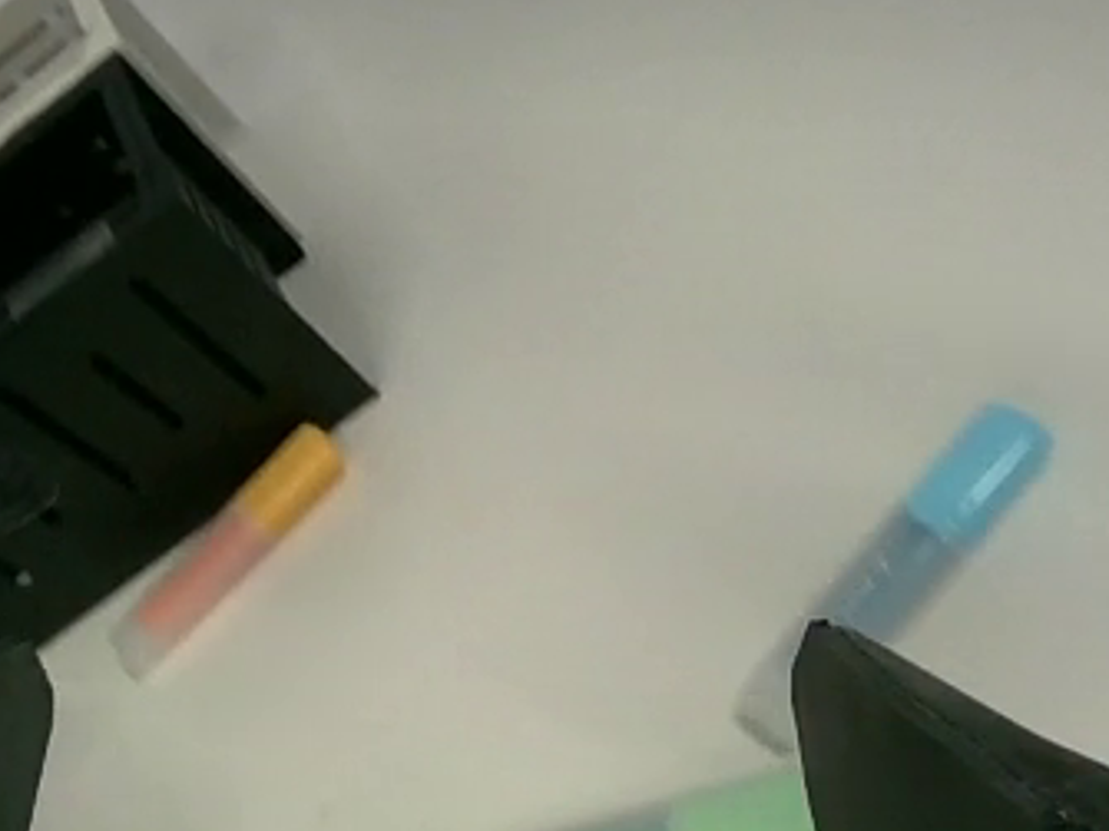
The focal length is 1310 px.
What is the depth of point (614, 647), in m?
0.41
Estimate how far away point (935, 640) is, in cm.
36.4
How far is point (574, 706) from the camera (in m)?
0.41
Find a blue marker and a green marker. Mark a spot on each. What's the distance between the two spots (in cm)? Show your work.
Blue marker: at (991, 465), depth ≈ 36.6 cm
Green marker: at (746, 829), depth ≈ 35.1 cm
Gap across the image ≈ 12.2 cm
Depth gap = 36.6 - 35.1 = 1.5 cm
Straight-line distance = sqrt(gap across the image^2 + depth gap^2) = sqrt(12.2^2 + 1.5^2) = 12.3 cm
